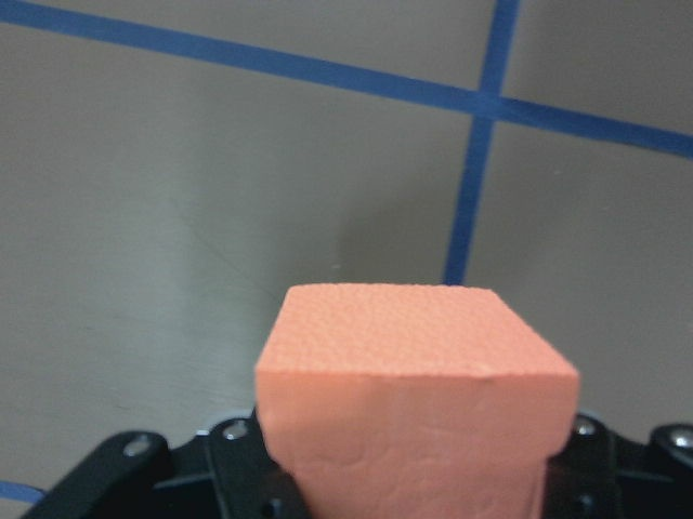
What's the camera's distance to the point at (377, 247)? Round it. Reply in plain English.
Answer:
The depth of the point at (377, 247) is 22 centimetres.
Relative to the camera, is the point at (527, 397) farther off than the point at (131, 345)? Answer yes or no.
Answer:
No.
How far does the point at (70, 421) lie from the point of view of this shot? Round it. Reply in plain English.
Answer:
Along the camera's viewing axis, the point at (70, 421) is 25 centimetres out.
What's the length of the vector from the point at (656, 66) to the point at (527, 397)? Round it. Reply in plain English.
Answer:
The real-world distance between the point at (656, 66) and the point at (527, 397) is approximately 17 centimetres.
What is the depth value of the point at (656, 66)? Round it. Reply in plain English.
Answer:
The distance from the camera to the point at (656, 66) comes out to 21 centimetres.
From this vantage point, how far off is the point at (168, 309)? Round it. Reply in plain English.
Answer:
From the lens, the point at (168, 309) is about 23 centimetres away.
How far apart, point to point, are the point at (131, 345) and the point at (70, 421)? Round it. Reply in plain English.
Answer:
The real-world distance between the point at (131, 345) and the point at (70, 421) is approximately 5 centimetres.
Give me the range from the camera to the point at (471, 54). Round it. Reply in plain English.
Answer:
The point at (471, 54) has a depth from the camera of 21 centimetres.
